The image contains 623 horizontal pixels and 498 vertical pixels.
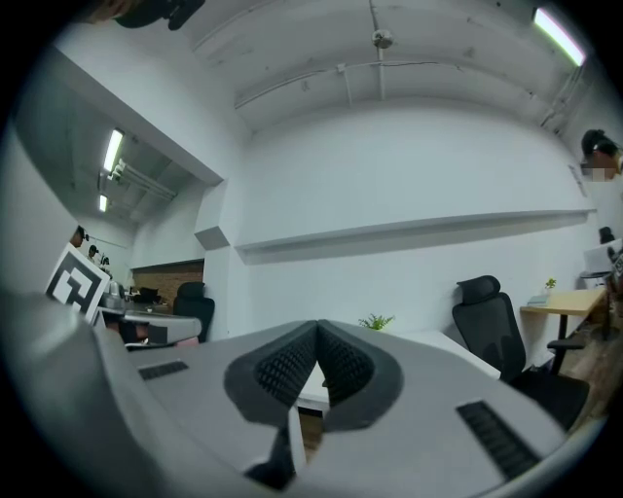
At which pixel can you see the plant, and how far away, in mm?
(377,322), 825 mm

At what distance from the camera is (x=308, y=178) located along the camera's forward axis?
3.890 feet

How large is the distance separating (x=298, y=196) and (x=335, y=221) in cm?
39.4

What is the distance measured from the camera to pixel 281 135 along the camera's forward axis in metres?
1.52

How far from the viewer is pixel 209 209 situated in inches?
49.06

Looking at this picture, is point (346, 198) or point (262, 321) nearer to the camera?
point (346, 198)

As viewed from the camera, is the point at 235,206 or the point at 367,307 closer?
the point at 367,307

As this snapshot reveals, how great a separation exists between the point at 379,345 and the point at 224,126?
226.2cm

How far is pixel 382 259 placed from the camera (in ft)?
3.27

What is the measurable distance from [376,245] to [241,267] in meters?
1.19

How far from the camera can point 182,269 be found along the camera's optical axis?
68.54 inches

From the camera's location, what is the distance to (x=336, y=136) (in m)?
1.24

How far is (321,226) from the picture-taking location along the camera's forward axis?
1.02 m

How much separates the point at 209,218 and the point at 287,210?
0.78m

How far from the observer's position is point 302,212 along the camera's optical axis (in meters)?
1.10

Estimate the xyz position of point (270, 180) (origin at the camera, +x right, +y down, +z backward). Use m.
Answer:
(-0.434, -0.652, -1.328)

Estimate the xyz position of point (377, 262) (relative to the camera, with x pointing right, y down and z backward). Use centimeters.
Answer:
(44.7, 10.8, -100.2)
